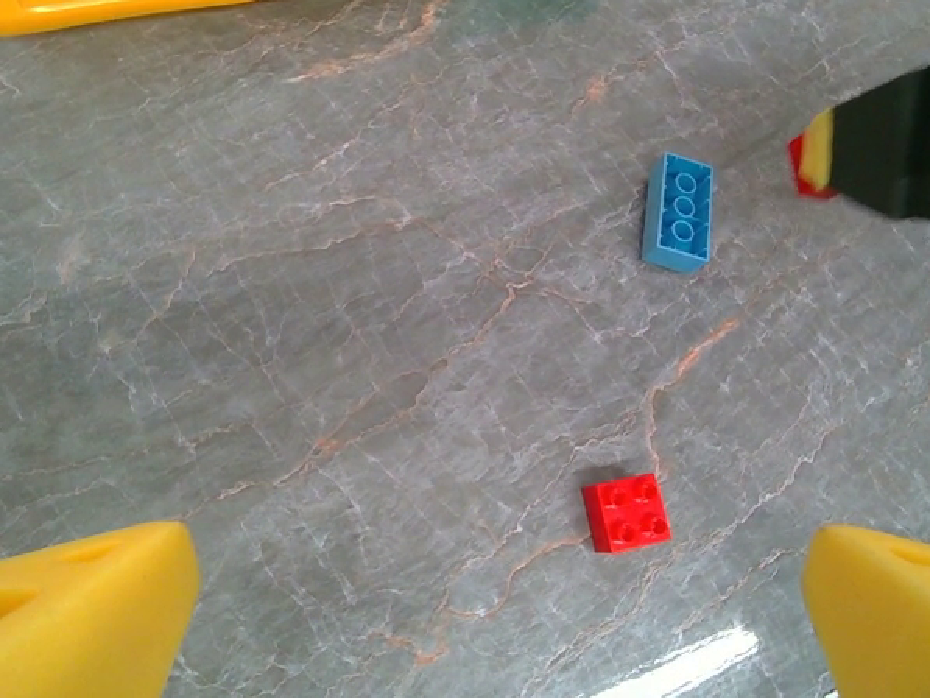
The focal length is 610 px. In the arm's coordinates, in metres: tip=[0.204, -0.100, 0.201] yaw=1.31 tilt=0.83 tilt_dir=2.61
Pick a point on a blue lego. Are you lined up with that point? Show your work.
Blue lego: pixel (679, 190)
Where the gripper would land if lowered vertically: (380, 546)
Error right in the image ≈ 0.156 m
Error up in the image ≈ 0.190 m
Image right, in the arm's axes = (cos(yaw), sin(yaw)) = (cos(1.31), sin(1.31)) = (0.258, 0.966)
Image up, in the arm's axes = (-sin(yaw), cos(yaw)) = (-0.966, 0.258)
Move = error right × image right + error up × image up = 0.156 × (0.258, 0.966) + 0.190 × (-0.966, 0.258) = (-0.143, 0.200) m
New position = tip + move = (0.204, -0.100) + (-0.143, 0.200) = (0.061, 0.100) m
Length of the move = √((-0.143)² + 0.200²) = 0.246 m
Lined up (within 0.02 m)? 0.246 ≥ 0.02, so no
